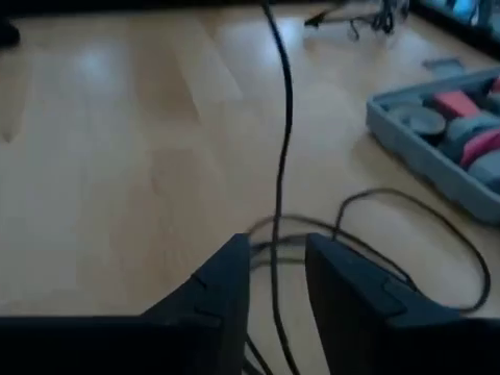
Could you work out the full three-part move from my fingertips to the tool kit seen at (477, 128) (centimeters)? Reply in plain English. In the tool frame, the tool kit seen at (477, 128) is offset from the fingertips by 15.2 cm to the right, 1.3 cm up and 13.8 cm forward.
